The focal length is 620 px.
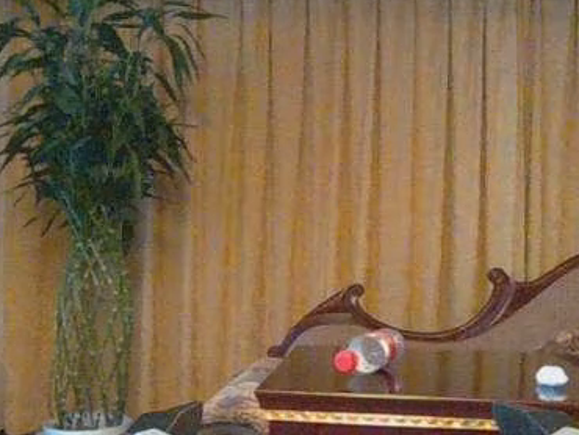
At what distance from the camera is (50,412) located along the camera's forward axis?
240.9 centimetres

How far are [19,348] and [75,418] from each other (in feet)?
3.06

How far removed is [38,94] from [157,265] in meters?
1.02

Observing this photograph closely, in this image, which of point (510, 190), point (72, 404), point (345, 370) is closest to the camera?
point (345, 370)

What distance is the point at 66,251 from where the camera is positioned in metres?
3.10

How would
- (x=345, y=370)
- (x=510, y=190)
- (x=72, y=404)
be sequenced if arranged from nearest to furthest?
1. (x=345, y=370)
2. (x=72, y=404)
3. (x=510, y=190)

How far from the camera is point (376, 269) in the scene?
9.693 feet

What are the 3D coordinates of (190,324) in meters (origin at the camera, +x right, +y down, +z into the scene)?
(-0.487, 0.532, 3.034)

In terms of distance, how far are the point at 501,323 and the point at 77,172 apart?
5.617ft

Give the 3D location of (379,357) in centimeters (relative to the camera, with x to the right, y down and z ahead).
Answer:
(14.7, 22.8, 98.1)

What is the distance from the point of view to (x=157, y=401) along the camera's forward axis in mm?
2948

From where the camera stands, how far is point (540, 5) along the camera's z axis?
9.740 ft

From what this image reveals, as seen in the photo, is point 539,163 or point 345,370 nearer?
point 345,370

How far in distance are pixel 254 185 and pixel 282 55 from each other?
25.56 inches

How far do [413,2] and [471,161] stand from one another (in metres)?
0.82

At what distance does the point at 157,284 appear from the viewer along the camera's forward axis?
308.7cm

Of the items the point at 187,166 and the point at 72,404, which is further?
the point at 187,166

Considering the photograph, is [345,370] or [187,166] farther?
[187,166]

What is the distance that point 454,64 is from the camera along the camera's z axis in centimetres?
296.7

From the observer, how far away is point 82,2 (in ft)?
8.15

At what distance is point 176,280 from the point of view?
3079mm

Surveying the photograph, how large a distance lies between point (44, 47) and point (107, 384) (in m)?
1.33

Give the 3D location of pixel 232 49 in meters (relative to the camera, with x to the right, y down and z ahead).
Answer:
(-0.276, -0.822, 3.129)
